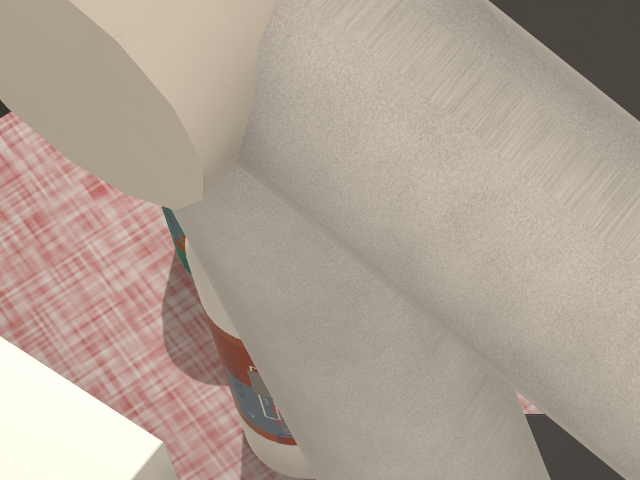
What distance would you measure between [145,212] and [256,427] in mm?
188

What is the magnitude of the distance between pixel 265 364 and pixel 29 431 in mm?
457

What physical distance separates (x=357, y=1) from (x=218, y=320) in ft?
1.641

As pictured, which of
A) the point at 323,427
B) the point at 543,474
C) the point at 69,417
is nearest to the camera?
the point at 323,427

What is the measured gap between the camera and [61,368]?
1338mm

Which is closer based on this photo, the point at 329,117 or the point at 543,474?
the point at 329,117

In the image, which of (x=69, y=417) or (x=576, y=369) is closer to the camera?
(x=576, y=369)

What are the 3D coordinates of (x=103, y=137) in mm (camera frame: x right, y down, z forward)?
(-64, -30, 708)

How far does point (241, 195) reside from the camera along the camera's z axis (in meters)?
0.741

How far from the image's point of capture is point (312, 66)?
0.670 metres

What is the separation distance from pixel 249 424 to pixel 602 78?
106.0cm

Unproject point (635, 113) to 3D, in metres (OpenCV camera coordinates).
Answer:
(0.290, -0.116, 2.219)

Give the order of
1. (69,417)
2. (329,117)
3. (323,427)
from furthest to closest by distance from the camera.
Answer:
(69,417) → (323,427) → (329,117)

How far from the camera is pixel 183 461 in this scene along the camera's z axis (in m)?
1.299

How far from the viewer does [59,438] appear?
126.1 centimetres

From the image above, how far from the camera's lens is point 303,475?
50.46 inches

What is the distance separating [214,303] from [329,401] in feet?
1.041

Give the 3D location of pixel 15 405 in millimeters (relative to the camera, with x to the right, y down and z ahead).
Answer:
(-161, 87, 1274)

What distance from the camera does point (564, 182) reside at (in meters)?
0.667

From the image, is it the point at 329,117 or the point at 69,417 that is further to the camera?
the point at 69,417

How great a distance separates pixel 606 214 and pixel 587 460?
610 mm

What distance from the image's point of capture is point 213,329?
1.179m

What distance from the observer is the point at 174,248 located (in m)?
1.370
